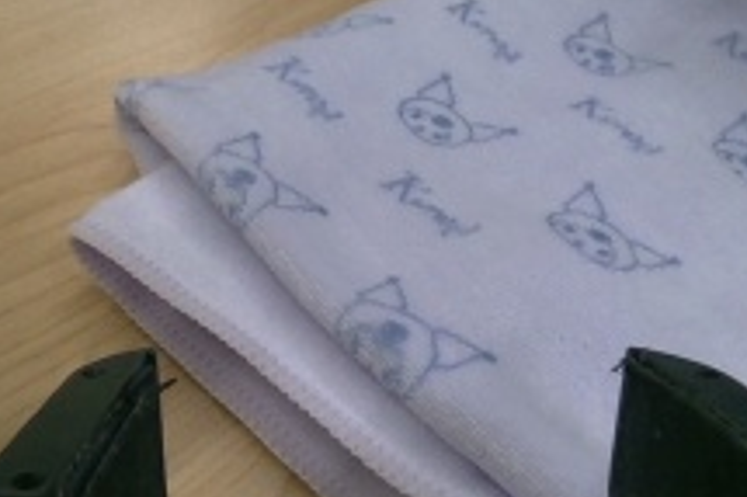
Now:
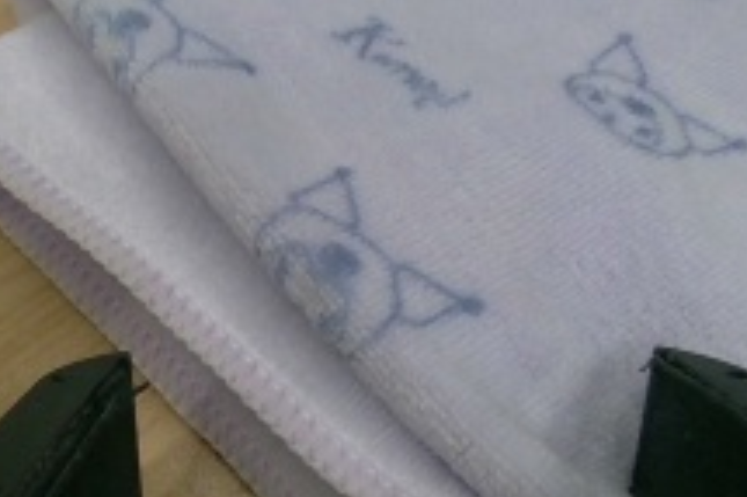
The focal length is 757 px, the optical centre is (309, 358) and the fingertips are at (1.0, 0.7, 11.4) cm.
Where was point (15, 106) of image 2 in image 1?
[152, 232]
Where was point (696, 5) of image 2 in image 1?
[641, 159]
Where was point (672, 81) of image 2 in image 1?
[624, 216]
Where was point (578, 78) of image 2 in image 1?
[556, 215]
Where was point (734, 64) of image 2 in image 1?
[670, 200]
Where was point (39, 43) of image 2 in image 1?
[164, 187]
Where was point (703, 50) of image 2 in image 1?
[646, 193]
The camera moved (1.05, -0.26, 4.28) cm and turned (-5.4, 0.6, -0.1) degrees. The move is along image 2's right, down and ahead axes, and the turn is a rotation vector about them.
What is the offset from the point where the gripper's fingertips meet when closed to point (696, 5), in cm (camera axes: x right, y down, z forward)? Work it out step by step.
Same point in image 1: (641, 159)
Lens distortion: small
Without the rotation = (641, 159) rotated by (5.4, -0.6, 0.1) degrees = (642, 82)
Parallax in y = 82 - 5 = 77 px
Pixels from centre = 82 - 358 = -276 px
Depth = (focal length · move down - pixels from centre · move ahead) / parallax = (757 · (-0.26) - (-276) · 4.28) / 77 = (-196.82 - (-1181.28)) / 77 = 984.46 / 77 = 12.8 cm
Right of the camera = (x - centre x) · depth / focal length = (696 - 309) · 12.8 / 757 = 6.5 cm
Down from the camera = (y - centre y) · depth / focal length = (5 - 358) · 12.8 / 757 = -6.0 cm
From the fingertips = (right, down, depth) - fingertips = (6.5, -6.0, 12.8) - (1.0, 0.7, 11.4) = (5.5, -6.7, 1.4) cm
Between the fingers? no
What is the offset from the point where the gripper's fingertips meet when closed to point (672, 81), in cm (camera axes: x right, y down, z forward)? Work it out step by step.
Same point in image 1: (624, 216)
Lens distortion: small
Without the rotation = (624, 216) rotated by (5.4, -0.6, 0.1) degrees = (622, 142)
Parallax in y = 142 - 81 = 61 px
Pixels from centre = 142 - 358 = -216 px
Depth = (focal length · move down - pixels from centre · move ahead) / parallax = (757 · (-0.26) - (-216) · 4.28) / 61 = (-196.82 - (-924.48)) / 61 = 727.66 / 61 = 11.9 cm
Right of the camera = (x - centre x) · depth / focal length = (672 - 309) · 11.9 / 757 = 5.7 cm
Down from the camera = (y - centre y) · depth / focal length = (81 - 358) · 11.9 / 757 = -4.4 cm
From the fingertips = (right, down, depth) - fingertips = (5.7, -4.4, 11.9) - (1.0, 0.7, 11.4) = (4.7, -5.1, 0.5) cm
Between the fingers? no
